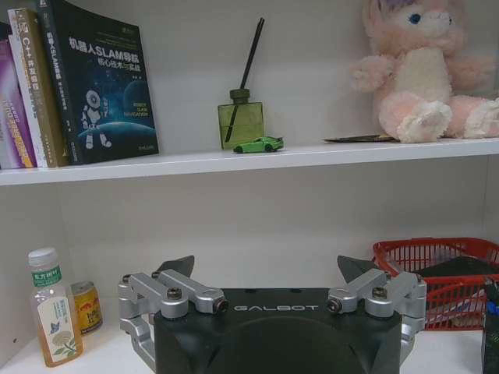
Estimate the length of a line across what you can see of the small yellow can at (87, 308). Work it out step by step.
Real size ~ 10.0 cm
Edge pixels: (82, 282), (92, 331)
Size in the image = sqrt((92 - 82)**2 + (331 - 282)**2) = 50 px
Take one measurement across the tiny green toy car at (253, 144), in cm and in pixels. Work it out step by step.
Real size ~ 7.2 cm
Edge pixels: (237, 145), (283, 144)
Size in the image = sqrt((283 - 237)**2 + (145 - 144)**2) = 46 px
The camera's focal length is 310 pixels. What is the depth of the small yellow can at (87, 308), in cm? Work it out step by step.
Distance from the camera = focal length * real size / size in the image = 310 * 10.0 / 50 = 62.0 cm
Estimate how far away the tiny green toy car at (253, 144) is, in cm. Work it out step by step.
Distance from the camera = focal length * real size / size in the image = 310 * 7.2 / 46 = 48.5 cm
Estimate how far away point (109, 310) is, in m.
0.697
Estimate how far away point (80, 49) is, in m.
0.500
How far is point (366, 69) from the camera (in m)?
0.517
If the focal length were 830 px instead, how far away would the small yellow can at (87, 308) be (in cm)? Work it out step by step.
Distance from the camera = focal length * real size / size in the image = 830 * 10.0 / 50 = 166.0 cm
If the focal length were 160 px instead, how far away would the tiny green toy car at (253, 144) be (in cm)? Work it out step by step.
Distance from the camera = focal length * real size / size in the image = 160 * 7.2 / 46 = 25.0 cm
